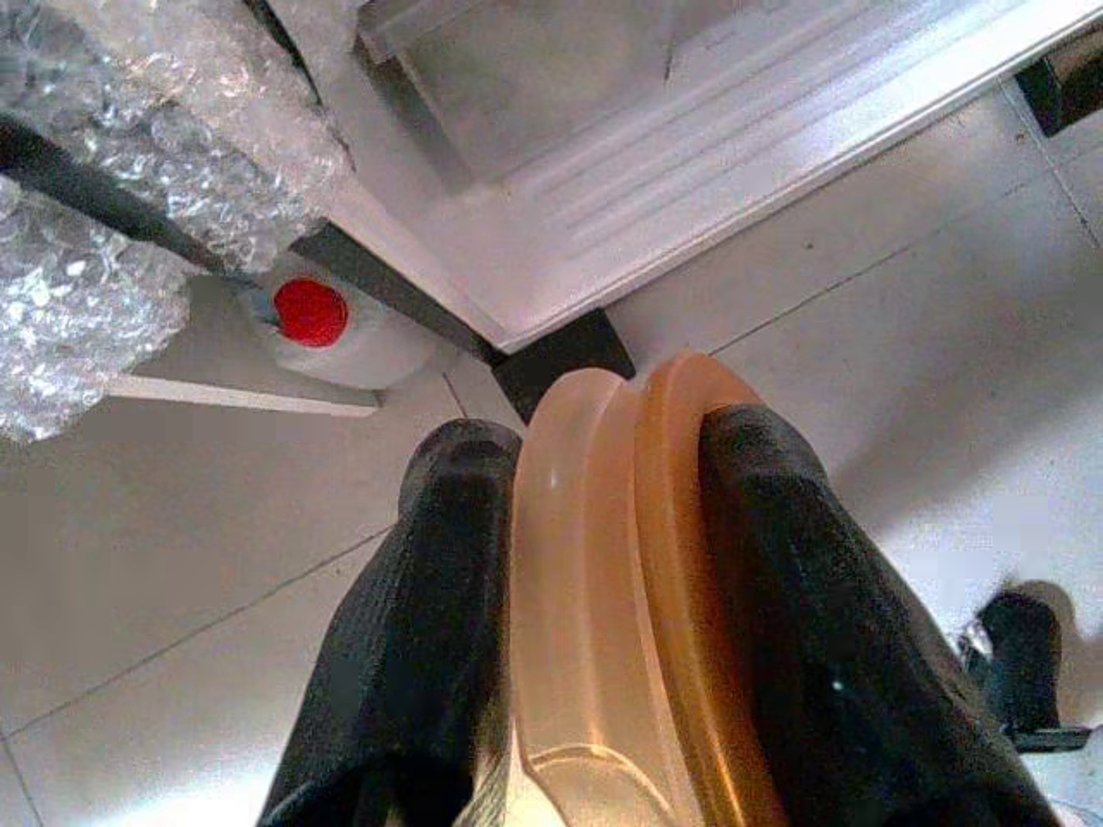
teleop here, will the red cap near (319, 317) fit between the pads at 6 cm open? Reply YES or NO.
YES
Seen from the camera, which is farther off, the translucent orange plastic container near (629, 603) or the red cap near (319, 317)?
the red cap
